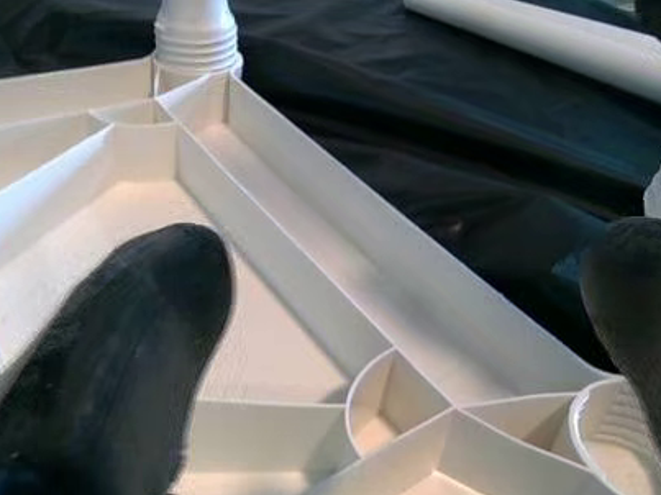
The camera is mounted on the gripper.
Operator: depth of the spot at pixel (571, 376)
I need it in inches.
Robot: about 8.9 inches
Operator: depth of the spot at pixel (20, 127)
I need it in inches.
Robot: about 12.4 inches
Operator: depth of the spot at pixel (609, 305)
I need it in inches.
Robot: about 3.7 inches
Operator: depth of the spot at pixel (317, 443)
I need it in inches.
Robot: about 8.3 inches
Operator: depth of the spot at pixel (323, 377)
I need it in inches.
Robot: about 9.5 inches
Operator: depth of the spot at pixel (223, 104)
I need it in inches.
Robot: about 14.6 inches
